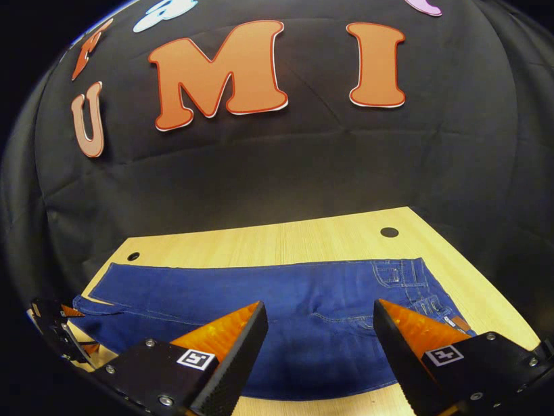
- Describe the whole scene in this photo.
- A pair of blue jeans is laid out on a light wooden table, with the two jaws of a gripper reaching in from the bottom. Behind the table hangs a black cloth with large cut-out letters on it.
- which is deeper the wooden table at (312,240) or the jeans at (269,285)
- the wooden table
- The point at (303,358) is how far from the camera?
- around 248 mm
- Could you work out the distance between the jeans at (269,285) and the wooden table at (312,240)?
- around 184 mm
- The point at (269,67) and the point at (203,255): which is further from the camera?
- the point at (203,255)
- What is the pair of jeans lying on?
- A light wooden table
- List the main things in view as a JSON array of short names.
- ["jeans", "wooden table", "black cloth", "cut-out letters", "gripper jaws"]
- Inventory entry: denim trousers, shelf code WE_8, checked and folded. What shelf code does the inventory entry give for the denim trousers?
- WE_8
